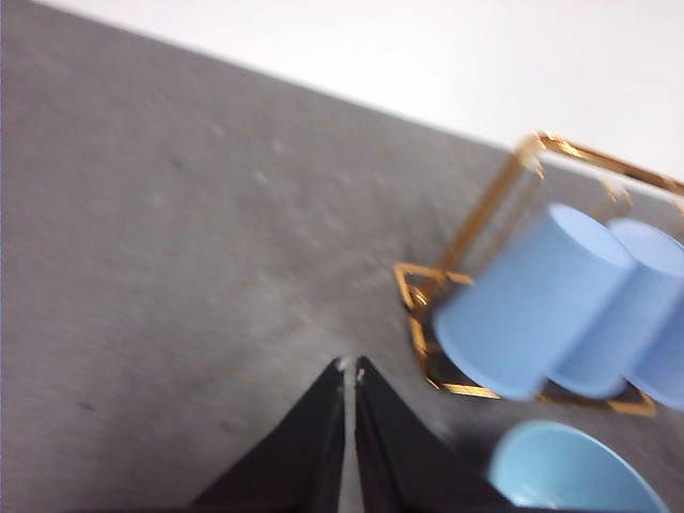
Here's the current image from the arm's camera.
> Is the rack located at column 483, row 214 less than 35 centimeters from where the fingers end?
Yes.
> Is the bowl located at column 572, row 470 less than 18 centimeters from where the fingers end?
No.
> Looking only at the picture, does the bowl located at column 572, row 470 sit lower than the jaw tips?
Yes.
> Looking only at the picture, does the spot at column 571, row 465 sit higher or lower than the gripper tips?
Lower.
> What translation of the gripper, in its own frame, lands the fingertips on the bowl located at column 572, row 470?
Right by 13.5 centimeters, down by 15.6 centimeters, forward by 12.9 centimeters.
